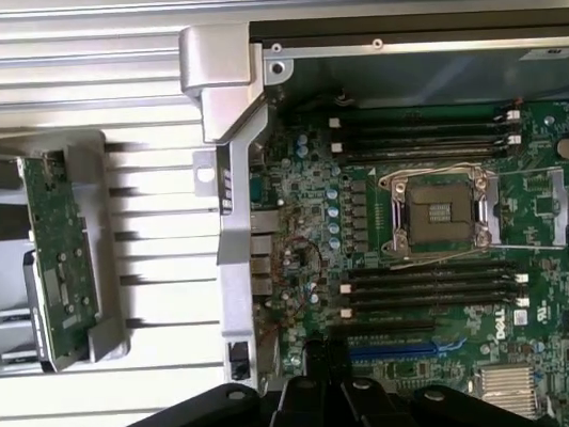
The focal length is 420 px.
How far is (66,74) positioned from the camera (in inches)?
14.98

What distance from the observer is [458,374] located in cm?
35.5

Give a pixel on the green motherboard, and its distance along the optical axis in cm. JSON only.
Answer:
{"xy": [315, 217], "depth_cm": 35.7}

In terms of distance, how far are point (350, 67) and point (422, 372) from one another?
0.858ft

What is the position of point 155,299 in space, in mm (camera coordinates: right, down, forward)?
(-116, 78, 377)

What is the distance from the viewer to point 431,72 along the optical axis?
0.265m

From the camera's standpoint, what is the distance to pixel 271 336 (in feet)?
1.066

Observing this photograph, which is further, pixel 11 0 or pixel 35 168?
pixel 11 0

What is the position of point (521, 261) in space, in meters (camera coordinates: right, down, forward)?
(0.204, 0.041, 0.354)

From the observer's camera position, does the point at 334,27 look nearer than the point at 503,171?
Yes

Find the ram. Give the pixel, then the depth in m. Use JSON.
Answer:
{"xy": [60, 256], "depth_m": 0.317}

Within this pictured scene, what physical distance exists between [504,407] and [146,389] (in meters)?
0.315

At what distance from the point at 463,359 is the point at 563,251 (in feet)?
0.415

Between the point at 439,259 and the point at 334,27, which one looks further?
the point at 439,259

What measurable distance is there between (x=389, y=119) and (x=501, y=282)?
16.8cm

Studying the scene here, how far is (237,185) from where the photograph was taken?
0.737 feet

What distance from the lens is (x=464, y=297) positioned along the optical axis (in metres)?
0.352

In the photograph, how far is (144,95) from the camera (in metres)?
0.378

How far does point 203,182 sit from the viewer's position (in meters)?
0.224
